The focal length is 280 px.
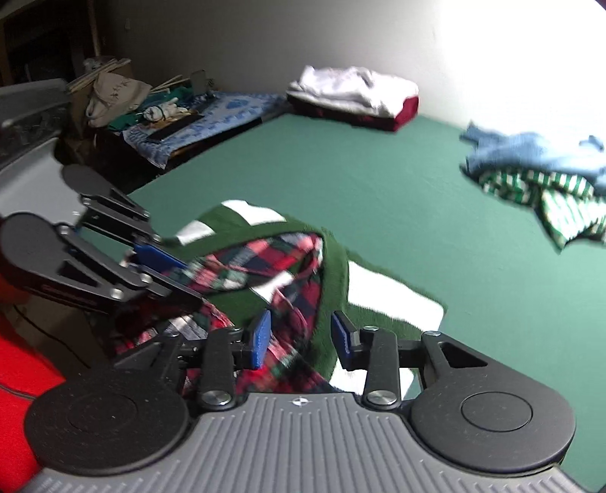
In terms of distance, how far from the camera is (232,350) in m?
0.082

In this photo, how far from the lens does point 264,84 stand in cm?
83.0

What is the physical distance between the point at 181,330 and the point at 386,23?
0.742 metres

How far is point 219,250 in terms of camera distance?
0.236 meters

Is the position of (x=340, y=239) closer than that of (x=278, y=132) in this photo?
Yes

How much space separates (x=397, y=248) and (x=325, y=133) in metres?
0.318

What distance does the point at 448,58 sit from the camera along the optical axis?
1.560 ft

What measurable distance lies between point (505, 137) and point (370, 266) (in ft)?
1.562

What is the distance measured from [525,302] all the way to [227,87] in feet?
3.595

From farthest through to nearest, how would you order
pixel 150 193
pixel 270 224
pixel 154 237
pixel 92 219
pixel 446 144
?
pixel 446 144
pixel 150 193
pixel 270 224
pixel 154 237
pixel 92 219

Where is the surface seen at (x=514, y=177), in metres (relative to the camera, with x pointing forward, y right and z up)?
(0.334, 0.335, 0.107)

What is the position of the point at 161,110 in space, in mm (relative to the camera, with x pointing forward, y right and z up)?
(688, -411, 400)

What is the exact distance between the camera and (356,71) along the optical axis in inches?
22.01

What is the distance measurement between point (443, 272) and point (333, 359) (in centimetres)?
16.9

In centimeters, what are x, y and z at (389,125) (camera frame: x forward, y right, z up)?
(50.8, 18.0, 24.2)

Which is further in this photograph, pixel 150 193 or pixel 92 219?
pixel 150 193

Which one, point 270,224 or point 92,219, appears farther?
point 270,224

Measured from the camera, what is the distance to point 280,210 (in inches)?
14.08

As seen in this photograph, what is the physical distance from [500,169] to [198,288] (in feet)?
1.466

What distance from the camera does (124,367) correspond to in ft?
0.198

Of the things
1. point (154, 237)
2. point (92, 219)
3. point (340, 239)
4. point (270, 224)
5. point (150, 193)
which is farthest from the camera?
point (150, 193)

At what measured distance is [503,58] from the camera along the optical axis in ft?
1.304

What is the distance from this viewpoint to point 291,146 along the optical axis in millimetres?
485
